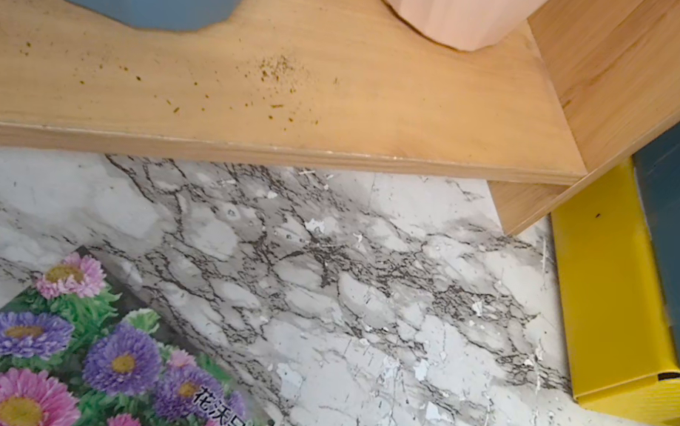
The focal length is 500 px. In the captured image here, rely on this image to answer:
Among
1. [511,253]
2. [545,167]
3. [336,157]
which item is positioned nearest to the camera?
[336,157]

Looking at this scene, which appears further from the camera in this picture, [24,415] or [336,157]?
[336,157]

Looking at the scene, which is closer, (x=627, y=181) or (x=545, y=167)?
(x=545, y=167)

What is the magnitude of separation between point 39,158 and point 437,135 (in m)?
0.193

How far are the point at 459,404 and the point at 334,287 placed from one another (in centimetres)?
9.8

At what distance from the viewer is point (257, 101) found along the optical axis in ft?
0.721

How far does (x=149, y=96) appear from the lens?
0.198 meters

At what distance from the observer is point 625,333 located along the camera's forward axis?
29.0cm

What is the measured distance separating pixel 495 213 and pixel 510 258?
1.36 inches

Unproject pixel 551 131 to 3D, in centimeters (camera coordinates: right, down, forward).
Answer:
(13.0, -4.5, 31.0)

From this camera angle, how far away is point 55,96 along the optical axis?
0.182 metres

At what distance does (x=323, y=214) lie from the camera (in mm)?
302

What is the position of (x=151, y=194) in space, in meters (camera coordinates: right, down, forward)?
(-0.095, -0.007, 0.261)

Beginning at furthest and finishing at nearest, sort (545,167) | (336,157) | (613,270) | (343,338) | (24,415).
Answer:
(613,270) > (545,167) > (343,338) > (336,157) > (24,415)

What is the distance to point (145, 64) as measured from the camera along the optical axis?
204 mm

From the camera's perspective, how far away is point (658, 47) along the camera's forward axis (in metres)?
0.276

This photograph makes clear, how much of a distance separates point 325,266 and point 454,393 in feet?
0.336

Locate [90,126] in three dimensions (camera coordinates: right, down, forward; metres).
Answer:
(-0.086, -0.027, 0.182)

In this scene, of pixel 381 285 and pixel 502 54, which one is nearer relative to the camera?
pixel 381 285

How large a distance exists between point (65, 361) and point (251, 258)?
10.2 centimetres

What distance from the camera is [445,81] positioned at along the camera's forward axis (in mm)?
283

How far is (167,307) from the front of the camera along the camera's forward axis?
9.29 inches

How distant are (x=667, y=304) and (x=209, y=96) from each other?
0.268 meters
